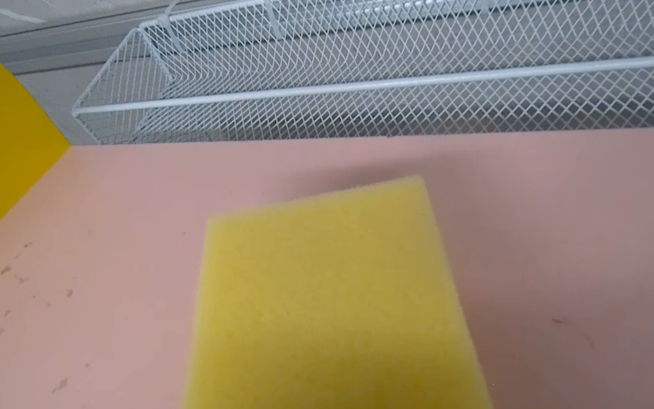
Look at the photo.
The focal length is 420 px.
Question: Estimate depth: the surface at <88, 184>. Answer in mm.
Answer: 237 mm

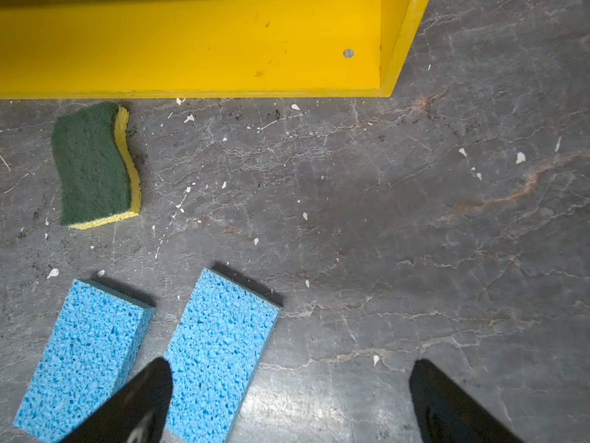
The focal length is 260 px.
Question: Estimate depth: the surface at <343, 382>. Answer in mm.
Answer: 212 mm

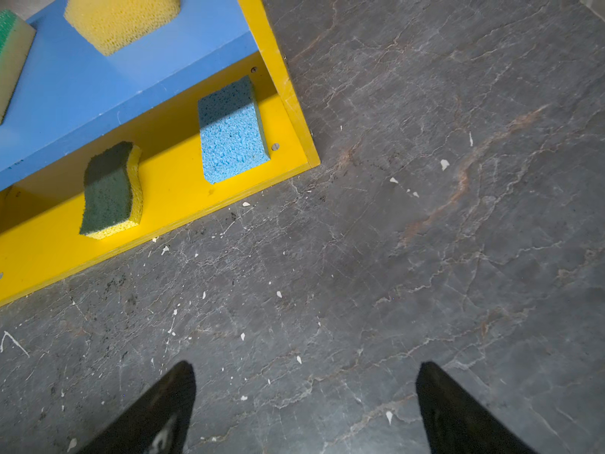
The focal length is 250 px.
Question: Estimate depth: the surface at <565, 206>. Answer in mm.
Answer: 199 mm

